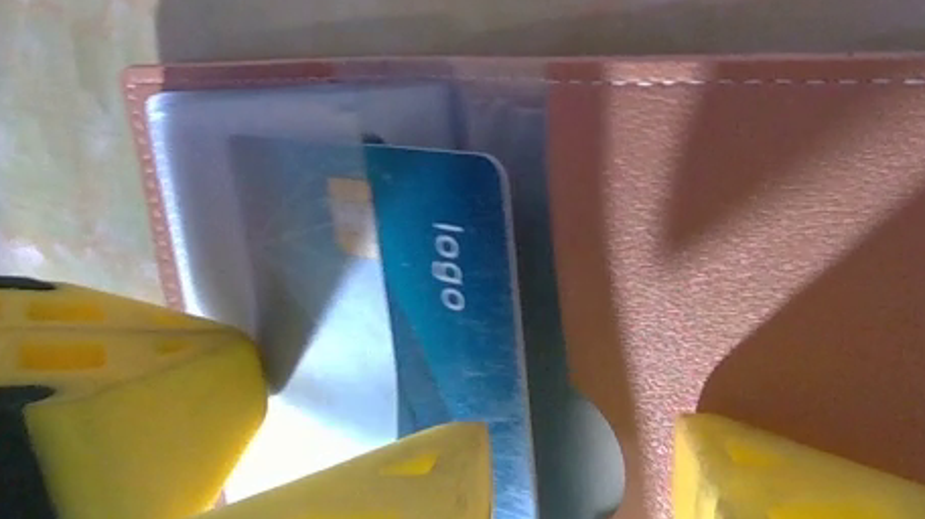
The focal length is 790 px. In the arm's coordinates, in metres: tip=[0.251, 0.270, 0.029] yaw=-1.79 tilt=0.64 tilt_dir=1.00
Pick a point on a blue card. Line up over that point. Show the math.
Blue card: at (445, 270)
Spot straight below the gripper: (621, 422)
Offset right in the image ≈ -0.022 m
Offset up in the image ≈ 0.019 m
Image right, in the arm's axes = (cos(yaw), sin(yaw)) = (cos(-1.79), sin(-1.79)) = (-0.217, -0.976)
Image up, in the arm's axes = (-sin(yaw), cos(yaw)) = (0.976, -0.217)
Move = offset right · image right + offset up · image up = -0.022 · (-0.217, -0.976) + 0.019 · (0.976, -0.217) = (0.023, 0.017) m
New position = tip + move = (0.251, 0.270) + (0.023, 0.017) = (0.274, 0.287) m
Length of the move = √(0.023² + 0.017²) = 0.029 m
Lined up to begin with (within 0.02 m)? 0.029 ≥ 0.02, so no
